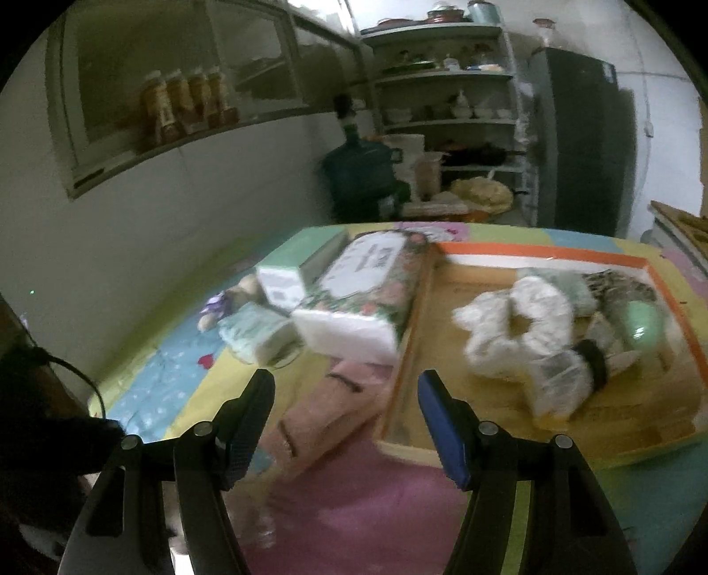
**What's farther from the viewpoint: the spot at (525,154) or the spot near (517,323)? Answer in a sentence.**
The spot at (525,154) is further away.

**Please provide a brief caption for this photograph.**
Gripper above a cluttered, colourful table

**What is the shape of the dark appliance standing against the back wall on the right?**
It is a tall, upright rectangular block.

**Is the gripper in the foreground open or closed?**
The gripper is open, with its two fingers held apart.

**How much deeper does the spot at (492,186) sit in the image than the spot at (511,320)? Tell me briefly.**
Roughly 79.5 centimeters.

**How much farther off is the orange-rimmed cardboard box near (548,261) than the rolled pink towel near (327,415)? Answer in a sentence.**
That's about 7.6 centimeters.

